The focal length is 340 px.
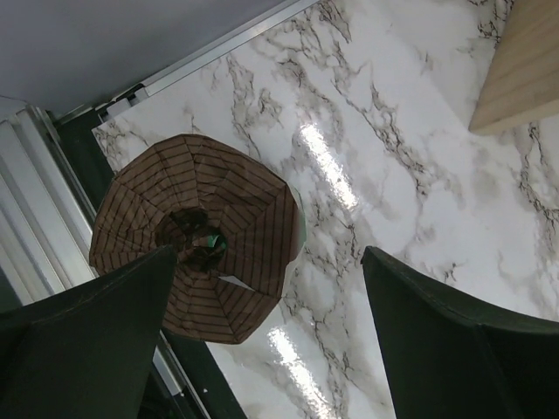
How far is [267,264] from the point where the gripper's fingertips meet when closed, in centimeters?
3.2

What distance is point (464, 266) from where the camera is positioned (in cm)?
28.5

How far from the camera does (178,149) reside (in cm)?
18.1

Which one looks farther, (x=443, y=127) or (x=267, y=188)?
(x=443, y=127)

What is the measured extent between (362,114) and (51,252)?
0.968 feet

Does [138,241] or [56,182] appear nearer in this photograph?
[138,241]

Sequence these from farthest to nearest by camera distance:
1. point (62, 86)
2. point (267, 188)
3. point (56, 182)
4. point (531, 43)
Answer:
1. point (56, 182)
2. point (62, 86)
3. point (531, 43)
4. point (267, 188)

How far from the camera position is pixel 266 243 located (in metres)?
0.18

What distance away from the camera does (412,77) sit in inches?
11.01

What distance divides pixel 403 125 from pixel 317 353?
0.675 feet

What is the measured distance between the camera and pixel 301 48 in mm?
282

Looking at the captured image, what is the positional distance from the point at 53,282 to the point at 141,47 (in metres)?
0.21

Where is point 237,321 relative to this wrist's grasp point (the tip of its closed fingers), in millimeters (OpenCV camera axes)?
(-18, 39, 35)

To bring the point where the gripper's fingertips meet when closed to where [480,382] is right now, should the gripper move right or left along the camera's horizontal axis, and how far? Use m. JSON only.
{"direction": "right", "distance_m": 0.043}

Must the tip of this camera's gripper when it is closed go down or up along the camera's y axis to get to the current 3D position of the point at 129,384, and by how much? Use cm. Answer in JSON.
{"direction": "down", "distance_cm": 3.6}

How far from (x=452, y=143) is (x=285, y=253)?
189 mm

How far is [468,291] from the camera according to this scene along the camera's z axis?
0.937 ft

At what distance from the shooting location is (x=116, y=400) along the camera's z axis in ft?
0.33

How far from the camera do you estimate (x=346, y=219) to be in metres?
0.29

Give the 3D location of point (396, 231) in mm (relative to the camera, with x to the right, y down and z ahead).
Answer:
(96, 15, 286)

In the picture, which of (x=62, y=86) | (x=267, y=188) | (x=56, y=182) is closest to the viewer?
(x=267, y=188)

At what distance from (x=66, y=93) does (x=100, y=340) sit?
0.27 m

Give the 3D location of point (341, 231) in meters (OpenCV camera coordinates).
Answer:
(0.050, 0.015, 0.288)

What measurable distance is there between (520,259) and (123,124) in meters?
0.35

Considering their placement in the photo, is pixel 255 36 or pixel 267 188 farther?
pixel 255 36

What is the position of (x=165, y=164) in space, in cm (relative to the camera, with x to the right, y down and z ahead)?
(-6.2, -2.6, 18.1)

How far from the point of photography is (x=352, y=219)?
0.942ft
